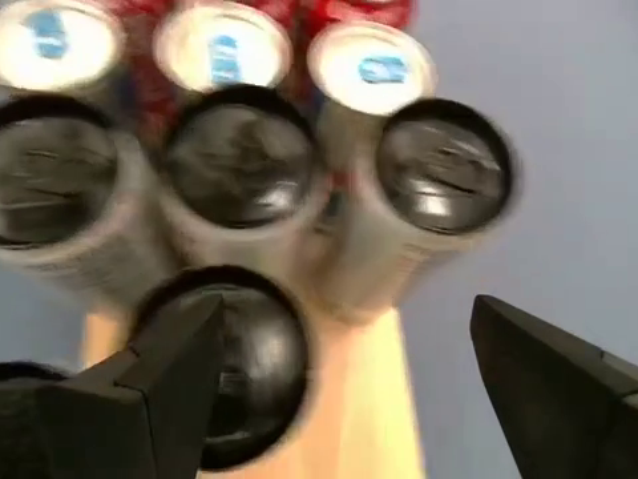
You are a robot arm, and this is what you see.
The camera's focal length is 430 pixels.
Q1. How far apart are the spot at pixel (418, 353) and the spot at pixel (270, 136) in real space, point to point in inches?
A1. 9.3 inches

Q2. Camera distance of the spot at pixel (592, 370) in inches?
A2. 2.7 inches

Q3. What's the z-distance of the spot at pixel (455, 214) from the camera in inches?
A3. 6.0 inches

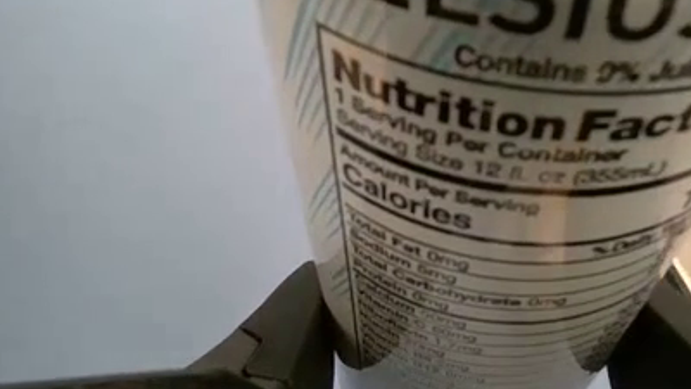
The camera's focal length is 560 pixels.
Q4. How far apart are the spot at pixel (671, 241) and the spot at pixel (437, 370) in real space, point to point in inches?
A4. 1.4 inches

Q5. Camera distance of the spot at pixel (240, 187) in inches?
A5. 12.8 inches

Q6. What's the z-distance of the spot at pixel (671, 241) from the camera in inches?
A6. 2.4 inches

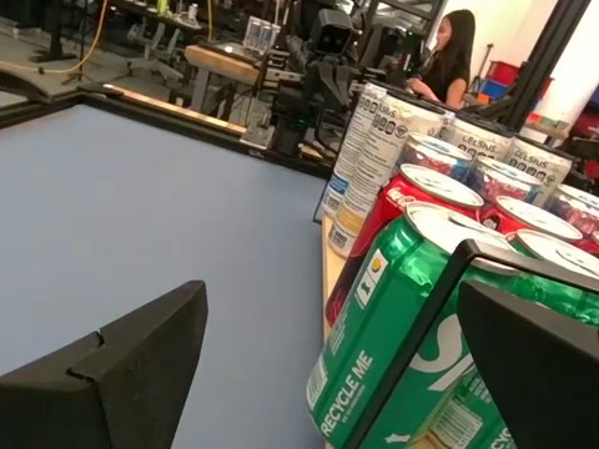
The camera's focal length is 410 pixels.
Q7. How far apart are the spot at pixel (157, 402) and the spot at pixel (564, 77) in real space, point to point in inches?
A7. 172.9 inches

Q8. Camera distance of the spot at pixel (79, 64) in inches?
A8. 133.8 inches

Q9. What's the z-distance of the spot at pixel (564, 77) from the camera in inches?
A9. 139.4 inches

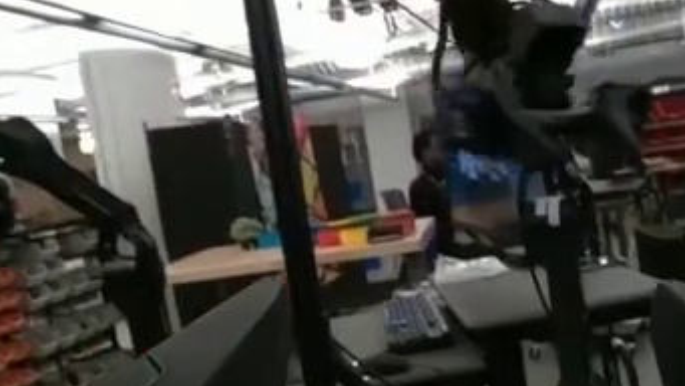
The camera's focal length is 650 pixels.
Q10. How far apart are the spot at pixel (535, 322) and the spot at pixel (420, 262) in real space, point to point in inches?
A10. 59.0 inches

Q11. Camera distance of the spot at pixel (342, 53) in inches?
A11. 200.4 inches

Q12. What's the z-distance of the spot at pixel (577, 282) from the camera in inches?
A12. 31.8 inches

